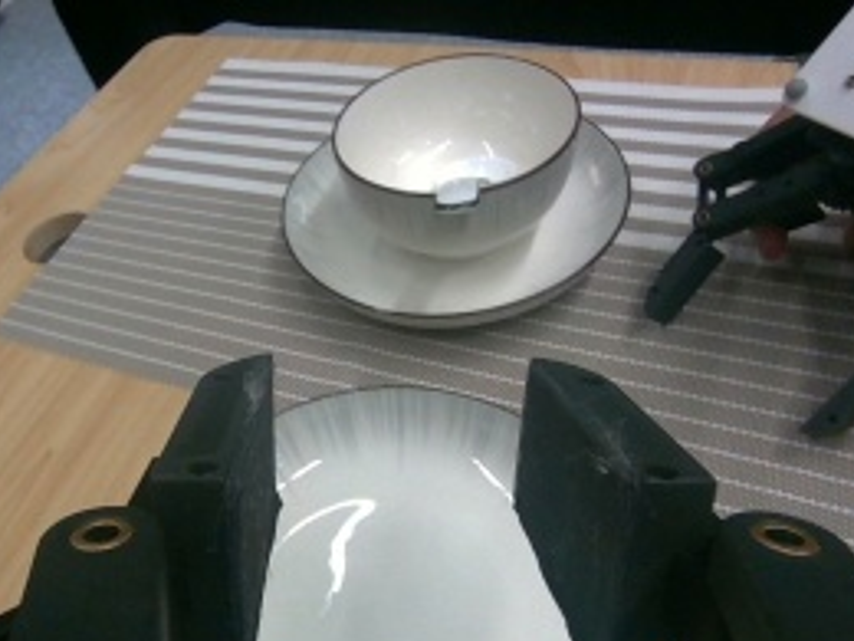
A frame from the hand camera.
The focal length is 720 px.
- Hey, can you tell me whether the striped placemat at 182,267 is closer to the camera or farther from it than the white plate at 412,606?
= farther
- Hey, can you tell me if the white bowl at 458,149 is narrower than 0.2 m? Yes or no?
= Yes
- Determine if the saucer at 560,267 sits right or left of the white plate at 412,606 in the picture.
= right
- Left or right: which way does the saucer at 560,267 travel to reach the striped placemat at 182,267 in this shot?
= left
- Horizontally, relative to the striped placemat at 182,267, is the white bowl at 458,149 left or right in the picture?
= right
